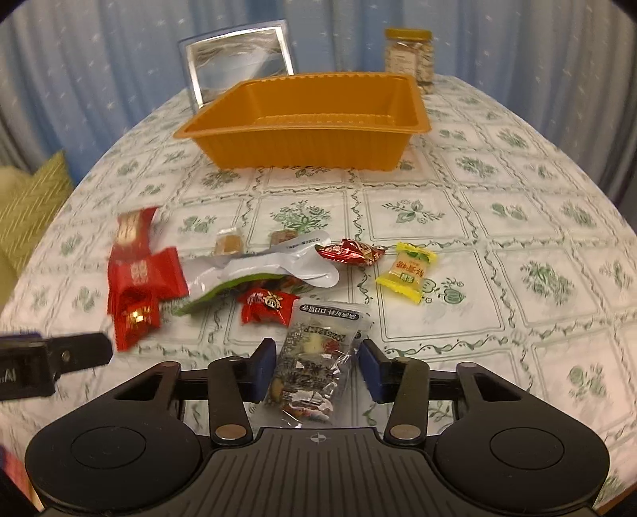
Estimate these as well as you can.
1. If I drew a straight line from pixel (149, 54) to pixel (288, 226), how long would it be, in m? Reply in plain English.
The 3D distance between pixel (149, 54) and pixel (288, 226) comes to 0.837 m.
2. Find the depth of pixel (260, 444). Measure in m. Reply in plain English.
The estimated depth of pixel (260, 444) from the camera is 0.053 m.
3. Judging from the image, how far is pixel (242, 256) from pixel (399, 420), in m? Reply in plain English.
The distance separating pixel (242, 256) and pixel (399, 420) is roughly 0.170 m.
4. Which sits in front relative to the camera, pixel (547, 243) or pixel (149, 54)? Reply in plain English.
In this photo, of pixel (547, 243) and pixel (149, 54), the one closer to the camera is pixel (547, 243).
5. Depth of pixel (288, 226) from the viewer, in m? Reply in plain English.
The image puts pixel (288, 226) at a depth of 0.252 m.
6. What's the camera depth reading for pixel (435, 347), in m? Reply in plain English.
Pixel (435, 347) appears at a camera distance of 0.165 m.
